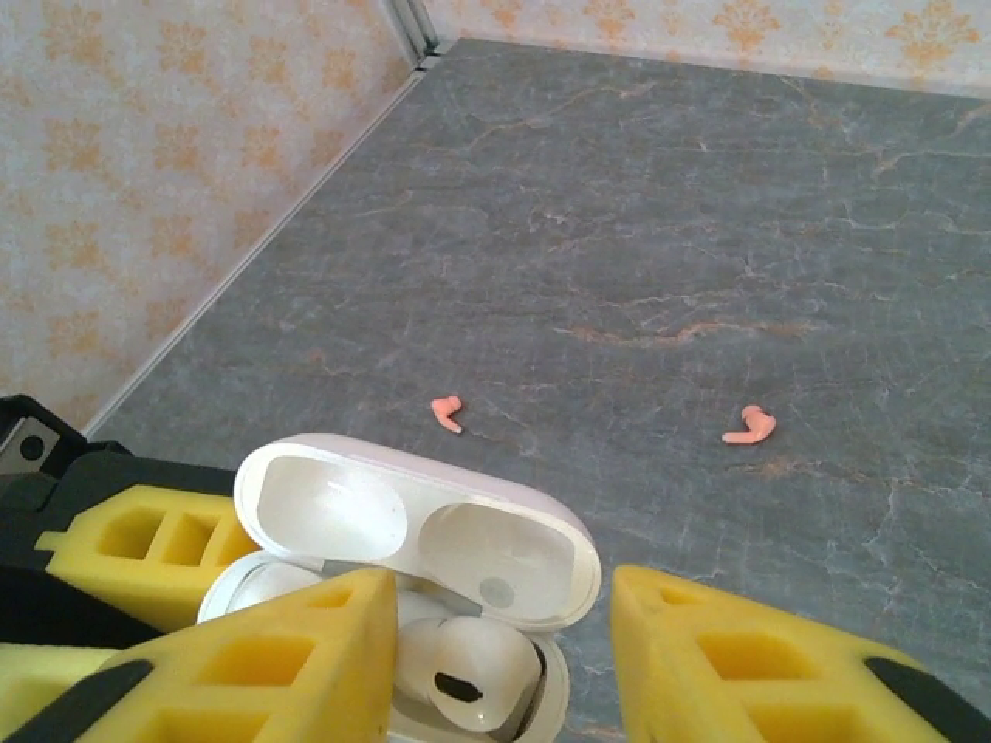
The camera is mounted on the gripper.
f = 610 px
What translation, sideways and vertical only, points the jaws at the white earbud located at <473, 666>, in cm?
0.5 cm left / 0.6 cm down.
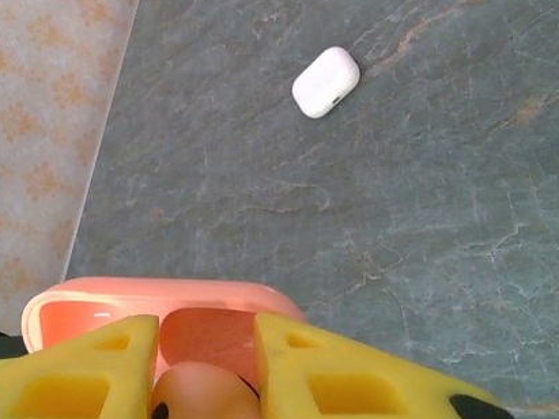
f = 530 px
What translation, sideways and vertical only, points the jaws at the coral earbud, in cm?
0.1 cm left / 0.1 cm down.
